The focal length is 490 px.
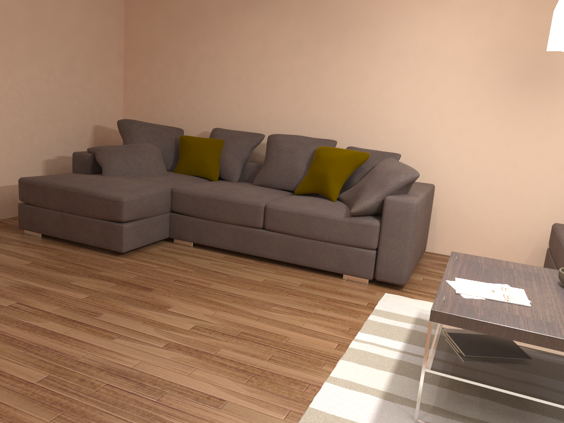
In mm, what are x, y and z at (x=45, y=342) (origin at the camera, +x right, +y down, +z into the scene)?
(-1306, 727, 2702)

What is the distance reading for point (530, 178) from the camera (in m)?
4.73

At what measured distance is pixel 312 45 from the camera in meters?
5.38

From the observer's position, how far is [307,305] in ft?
11.5

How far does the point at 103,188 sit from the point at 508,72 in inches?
154

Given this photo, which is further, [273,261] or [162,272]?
[273,261]

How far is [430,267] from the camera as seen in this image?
15.4 ft

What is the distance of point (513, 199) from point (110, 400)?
413 cm

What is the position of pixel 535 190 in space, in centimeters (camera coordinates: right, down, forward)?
(245, -20, 473)

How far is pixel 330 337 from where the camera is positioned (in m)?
3.04

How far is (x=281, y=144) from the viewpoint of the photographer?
506 centimetres

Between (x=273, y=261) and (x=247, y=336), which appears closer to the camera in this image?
(x=247, y=336)

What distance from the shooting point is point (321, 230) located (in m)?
4.10

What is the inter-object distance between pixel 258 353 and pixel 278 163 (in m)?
2.57

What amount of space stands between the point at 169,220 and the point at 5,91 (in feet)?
7.10

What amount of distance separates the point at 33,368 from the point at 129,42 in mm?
4954

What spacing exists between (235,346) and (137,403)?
0.73 meters

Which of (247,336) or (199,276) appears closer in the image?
(247,336)

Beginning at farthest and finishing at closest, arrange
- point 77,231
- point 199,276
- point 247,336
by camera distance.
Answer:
point 77,231
point 199,276
point 247,336

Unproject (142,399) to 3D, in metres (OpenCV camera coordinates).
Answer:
(-0.65, 0.87, 2.26)

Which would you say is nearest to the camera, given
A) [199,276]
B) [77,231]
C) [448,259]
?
[199,276]

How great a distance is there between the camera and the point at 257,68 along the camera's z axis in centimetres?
568

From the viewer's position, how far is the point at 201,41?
5.91 m
